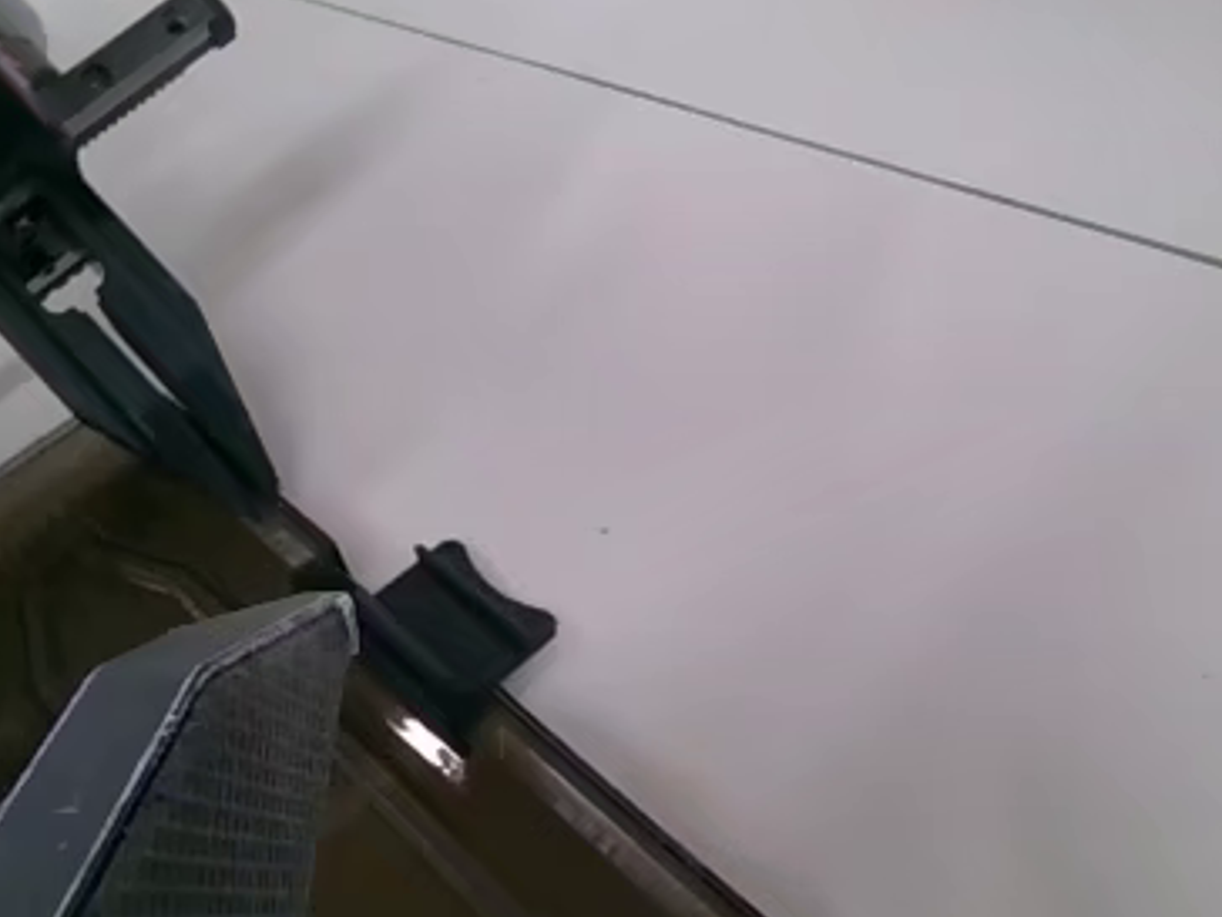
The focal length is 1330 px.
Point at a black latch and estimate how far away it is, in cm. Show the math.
Location: (448, 639)
Opposite edges: (397, 689), (484, 578)
Size in the image = sqrt((484 - 397)**2 + (689 - 578)**2) = 141 px
Physical size ~ 2.7 cm
Depth = focal length * physical size / size in the image = 1330 * 2.7 / 141 = 25.5 cm
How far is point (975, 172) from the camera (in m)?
0.320
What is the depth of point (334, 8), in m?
0.416
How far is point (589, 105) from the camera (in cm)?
36.4
